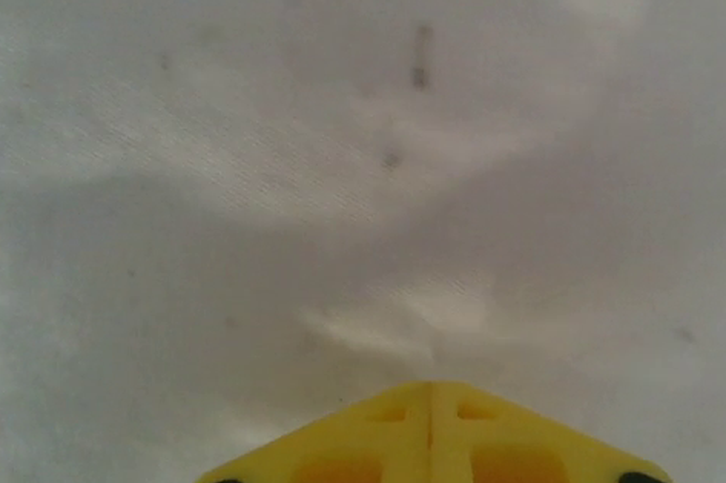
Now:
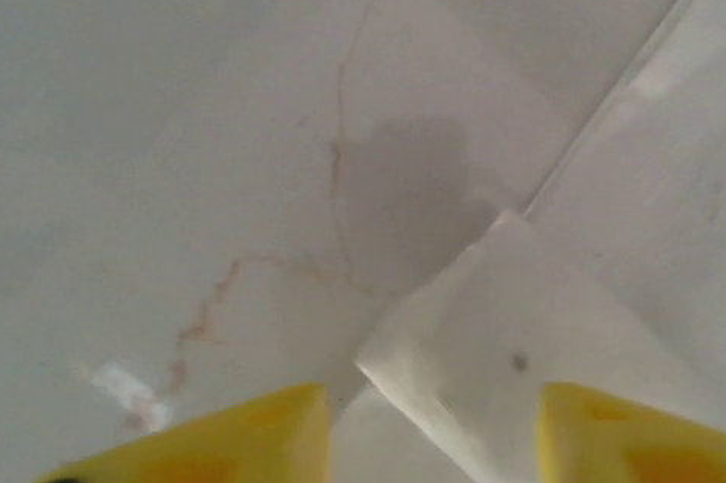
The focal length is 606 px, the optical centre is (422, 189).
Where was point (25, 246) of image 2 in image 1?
out of view
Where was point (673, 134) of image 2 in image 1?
[96, 188]
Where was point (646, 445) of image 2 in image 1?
on the gripper
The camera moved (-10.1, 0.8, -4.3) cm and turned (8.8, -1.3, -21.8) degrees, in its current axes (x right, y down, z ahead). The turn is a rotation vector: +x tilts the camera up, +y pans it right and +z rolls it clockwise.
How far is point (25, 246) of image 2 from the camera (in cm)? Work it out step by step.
Same point in image 1: out of view, so can't triangulate
Depth by eye ≈ 13.0 cm
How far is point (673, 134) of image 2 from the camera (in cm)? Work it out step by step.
Same point in image 1: (96, 188)
Lens distortion: small
Without the rotation = (96, 188) rotated by (-8.8, 1.3, 21.8) degrees = (120, 162)
Disparity in x = 120 - 673 = -553 px
Pixels from centre = 120 - 422 = -302 px
Depth = (focal length · move right - pixels from centre · move ahead) / disparity = (606 · (-10.1) - (-302) · (-4.3)) / (-553) = (-6120.6 - 1298.6) / (-553) = -7419.2 / (-553) = 13.4 cm
